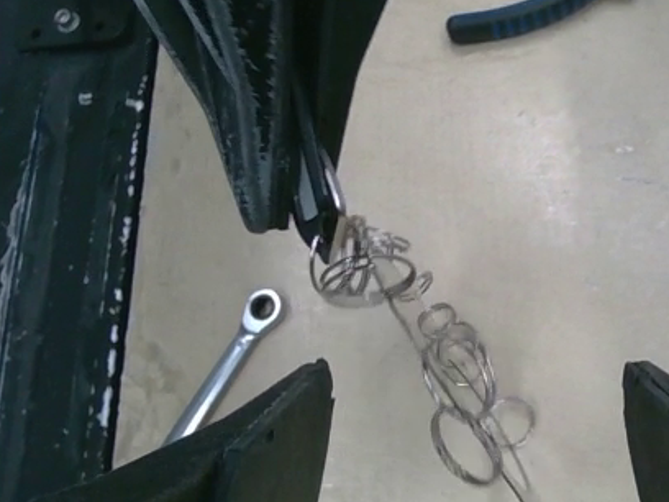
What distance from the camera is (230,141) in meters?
0.156

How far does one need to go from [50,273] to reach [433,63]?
0.763ft

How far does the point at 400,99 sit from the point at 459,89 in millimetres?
32

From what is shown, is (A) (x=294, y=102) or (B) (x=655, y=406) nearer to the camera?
(B) (x=655, y=406)

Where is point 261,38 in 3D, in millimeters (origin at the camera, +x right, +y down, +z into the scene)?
(-12, -36, 124)

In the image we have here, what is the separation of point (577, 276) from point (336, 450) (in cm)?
14.0

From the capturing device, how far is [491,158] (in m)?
0.358

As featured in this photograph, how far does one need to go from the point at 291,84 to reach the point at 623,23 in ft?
0.940

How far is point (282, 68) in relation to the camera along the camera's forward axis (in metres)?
0.130

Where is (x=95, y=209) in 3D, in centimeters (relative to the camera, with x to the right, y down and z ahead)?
(-12.6, -2.3, 42.0)

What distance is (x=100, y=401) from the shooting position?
387mm

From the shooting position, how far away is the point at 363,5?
0.127 meters

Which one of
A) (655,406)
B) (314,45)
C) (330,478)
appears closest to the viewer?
(655,406)

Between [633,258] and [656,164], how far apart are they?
50mm

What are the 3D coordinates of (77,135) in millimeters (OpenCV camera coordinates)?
(-141, -66, 437)

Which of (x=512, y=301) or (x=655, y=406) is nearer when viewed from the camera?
(x=655, y=406)

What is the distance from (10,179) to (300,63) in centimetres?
34.8

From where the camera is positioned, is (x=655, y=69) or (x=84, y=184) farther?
(x=84, y=184)

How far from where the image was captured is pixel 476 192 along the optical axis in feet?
1.167

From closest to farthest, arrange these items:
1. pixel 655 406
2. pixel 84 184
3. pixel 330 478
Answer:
pixel 655 406, pixel 330 478, pixel 84 184

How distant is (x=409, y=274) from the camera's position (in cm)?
35.5

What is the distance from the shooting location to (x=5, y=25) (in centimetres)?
47.1

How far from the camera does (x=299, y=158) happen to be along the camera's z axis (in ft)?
0.482
